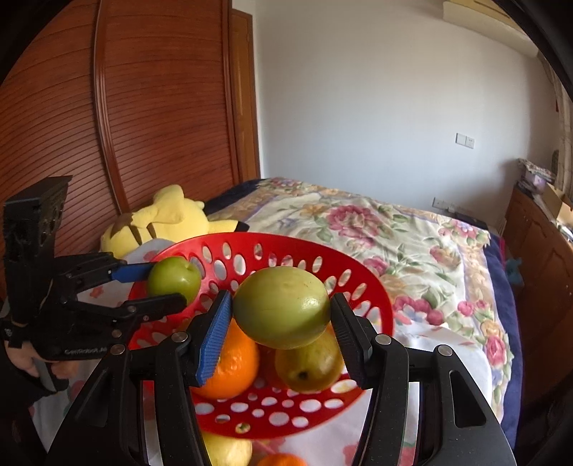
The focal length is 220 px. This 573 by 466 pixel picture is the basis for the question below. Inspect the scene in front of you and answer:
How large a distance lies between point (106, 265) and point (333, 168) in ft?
6.514

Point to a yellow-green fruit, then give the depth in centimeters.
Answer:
[312,362], 13.7 centimeters

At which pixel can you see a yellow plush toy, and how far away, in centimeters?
(158, 219), 62.3 centimeters

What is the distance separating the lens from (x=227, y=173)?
118.7cm

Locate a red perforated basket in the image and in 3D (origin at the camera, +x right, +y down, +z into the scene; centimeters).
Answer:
(365, 287), at (8.4, 4.9, 20.3)

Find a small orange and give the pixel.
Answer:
(281, 459)

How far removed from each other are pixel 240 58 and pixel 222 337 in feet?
7.276

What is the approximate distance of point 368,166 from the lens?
1740 mm

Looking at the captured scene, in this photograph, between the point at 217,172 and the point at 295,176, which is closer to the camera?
the point at 217,172

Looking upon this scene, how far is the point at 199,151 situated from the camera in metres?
0.967

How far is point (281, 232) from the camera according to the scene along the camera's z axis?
3.028ft

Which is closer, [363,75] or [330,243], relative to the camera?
[330,243]

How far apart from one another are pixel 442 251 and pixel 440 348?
37.39 inches

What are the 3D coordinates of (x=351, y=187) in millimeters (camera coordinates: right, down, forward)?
(650, -457, 1927)

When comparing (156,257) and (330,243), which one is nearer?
(156,257)

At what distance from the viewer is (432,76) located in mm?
1031

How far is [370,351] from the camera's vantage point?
0.069 meters

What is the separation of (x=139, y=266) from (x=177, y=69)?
95.9 cm

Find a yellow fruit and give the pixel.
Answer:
(226,450)

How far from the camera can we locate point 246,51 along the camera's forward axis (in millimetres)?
1514

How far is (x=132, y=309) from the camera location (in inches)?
4.97

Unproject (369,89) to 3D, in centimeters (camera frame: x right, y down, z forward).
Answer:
(71.0, -118.1, 136.9)
